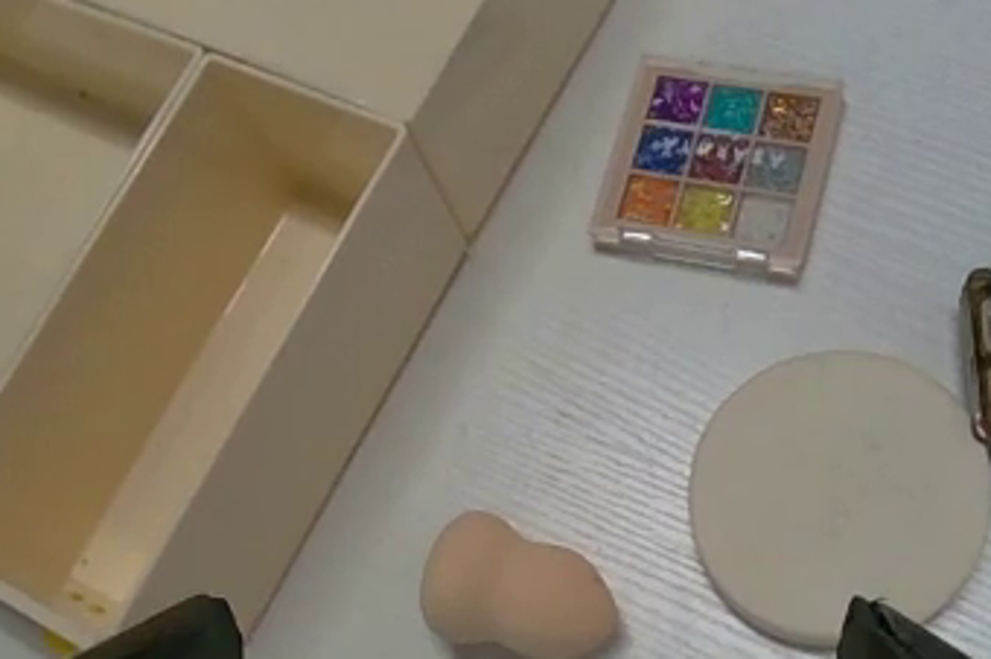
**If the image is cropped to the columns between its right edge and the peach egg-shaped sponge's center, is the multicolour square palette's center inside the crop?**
yes

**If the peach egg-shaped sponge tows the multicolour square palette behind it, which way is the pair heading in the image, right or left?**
left

